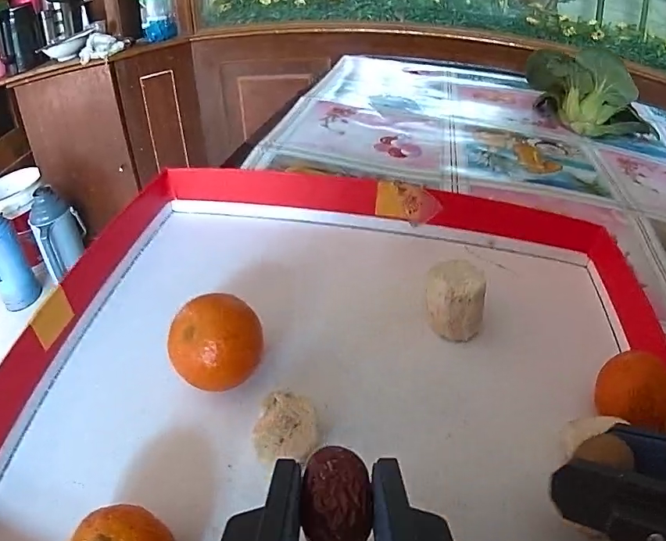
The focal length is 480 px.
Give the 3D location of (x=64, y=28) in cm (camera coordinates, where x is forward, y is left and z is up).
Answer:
(131.1, 89.4, 87.1)

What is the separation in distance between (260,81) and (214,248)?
1211 mm

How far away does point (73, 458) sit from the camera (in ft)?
0.471

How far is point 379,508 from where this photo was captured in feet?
0.313

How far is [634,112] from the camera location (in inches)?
17.13

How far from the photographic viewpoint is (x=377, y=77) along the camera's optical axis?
0.575 metres

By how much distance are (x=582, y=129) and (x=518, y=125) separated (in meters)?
0.072

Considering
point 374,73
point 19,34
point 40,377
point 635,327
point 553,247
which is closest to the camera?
point 40,377

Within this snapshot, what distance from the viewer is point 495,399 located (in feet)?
0.562

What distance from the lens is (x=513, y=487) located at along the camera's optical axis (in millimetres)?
140

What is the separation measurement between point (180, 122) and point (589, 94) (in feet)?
4.045

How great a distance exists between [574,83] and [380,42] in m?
0.881

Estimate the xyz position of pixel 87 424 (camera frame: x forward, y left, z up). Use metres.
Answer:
(0.156, 0.092, -0.054)

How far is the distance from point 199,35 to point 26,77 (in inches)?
21.76

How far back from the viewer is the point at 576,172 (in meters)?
0.369

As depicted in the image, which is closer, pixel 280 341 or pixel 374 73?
pixel 280 341

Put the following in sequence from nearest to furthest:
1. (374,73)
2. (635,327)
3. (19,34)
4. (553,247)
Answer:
(635,327) < (553,247) < (374,73) < (19,34)

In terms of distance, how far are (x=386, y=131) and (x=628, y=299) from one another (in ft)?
0.883

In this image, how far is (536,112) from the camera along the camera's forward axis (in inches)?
19.90

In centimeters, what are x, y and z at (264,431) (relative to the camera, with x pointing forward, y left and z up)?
(14.2, 2.1, -4.9)

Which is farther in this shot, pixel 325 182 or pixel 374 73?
pixel 374 73

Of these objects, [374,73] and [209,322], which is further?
[374,73]

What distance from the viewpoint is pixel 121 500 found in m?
0.132
